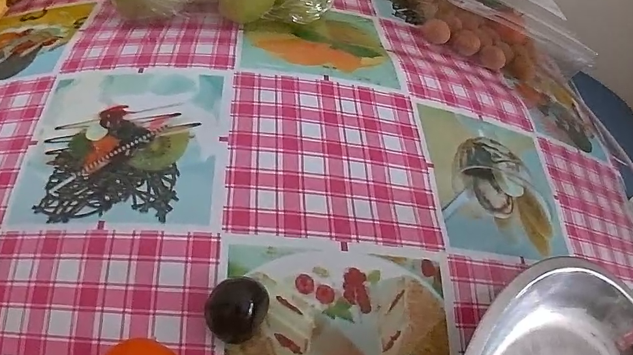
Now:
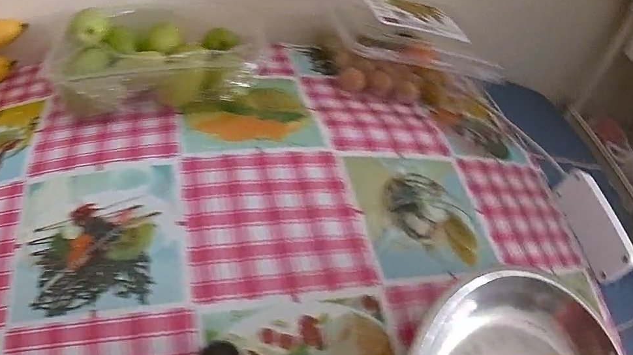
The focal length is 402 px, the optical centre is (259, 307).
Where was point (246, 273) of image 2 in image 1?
[289, 207]
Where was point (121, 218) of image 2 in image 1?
[154, 124]
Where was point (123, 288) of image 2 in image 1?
[141, 201]
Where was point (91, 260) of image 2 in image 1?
[110, 165]
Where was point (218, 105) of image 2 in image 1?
[286, 26]
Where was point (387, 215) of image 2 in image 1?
[460, 176]
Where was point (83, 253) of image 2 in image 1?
[103, 157]
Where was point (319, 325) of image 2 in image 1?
[366, 282]
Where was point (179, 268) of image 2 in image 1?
[212, 188]
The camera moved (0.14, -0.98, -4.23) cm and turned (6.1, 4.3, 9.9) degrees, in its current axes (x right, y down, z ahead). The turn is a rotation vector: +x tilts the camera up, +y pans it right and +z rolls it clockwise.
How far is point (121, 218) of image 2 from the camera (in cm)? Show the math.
Match in image 1: (154, 124)
Lens distortion: too large to triangulate
Estimated depth ≈ 25.7 cm
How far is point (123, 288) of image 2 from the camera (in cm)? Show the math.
Match in image 1: (141, 201)
Lens distortion: too large to triangulate
Estimated depth ≈ 23.5 cm
